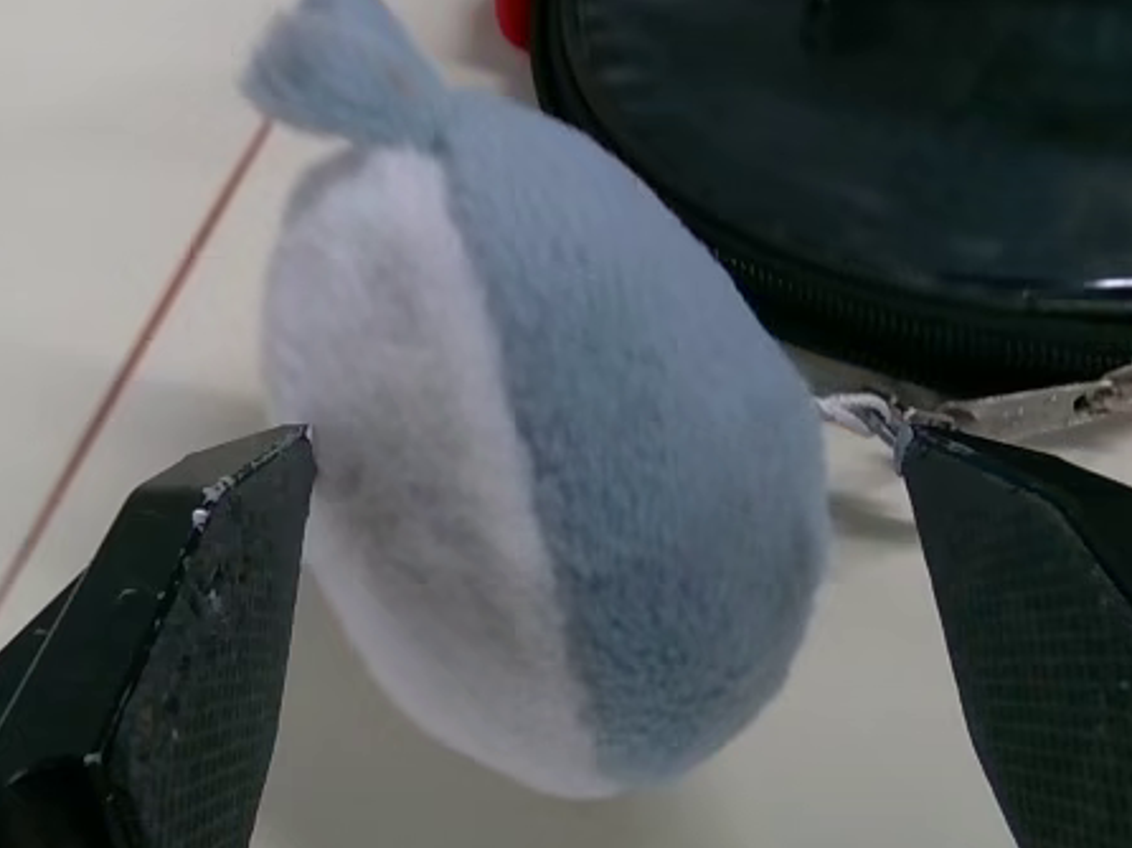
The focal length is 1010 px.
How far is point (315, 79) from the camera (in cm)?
9.9
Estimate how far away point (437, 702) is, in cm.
10.3
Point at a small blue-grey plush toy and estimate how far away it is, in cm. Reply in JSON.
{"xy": [569, 526], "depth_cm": 8.8}
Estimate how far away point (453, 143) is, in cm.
9.4
